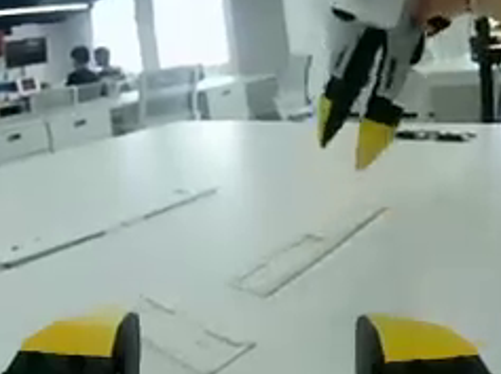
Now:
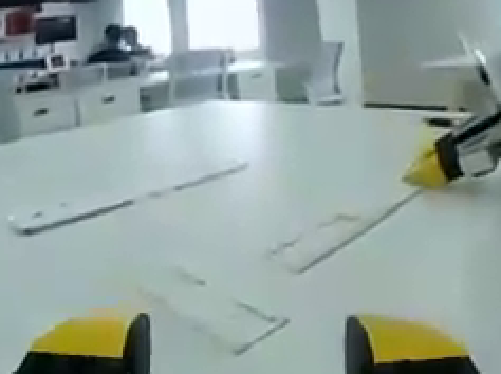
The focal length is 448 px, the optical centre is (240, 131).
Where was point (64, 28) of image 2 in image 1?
[34, 51]
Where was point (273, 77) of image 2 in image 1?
[243, 93]
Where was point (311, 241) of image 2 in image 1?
[278, 264]
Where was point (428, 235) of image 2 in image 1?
[392, 252]
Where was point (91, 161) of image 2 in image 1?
[64, 189]
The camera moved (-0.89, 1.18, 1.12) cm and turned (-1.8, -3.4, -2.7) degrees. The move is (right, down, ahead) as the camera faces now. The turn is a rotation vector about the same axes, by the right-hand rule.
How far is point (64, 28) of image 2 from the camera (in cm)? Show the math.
In image 1: (34, 51)
Lens distortion: too large to triangulate
Estimated depth ≈ 508.4 cm
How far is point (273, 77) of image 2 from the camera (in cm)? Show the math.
In image 1: (243, 93)
Lens distortion: small
Corrected for the turn = (243, 93) rotated by (1.8, 3.4, 2.7) degrees = (272, 79)
Shift in y = 79 - 77 = 2 px, too small to triangulate
Estimated depth ≈ 327.8 cm
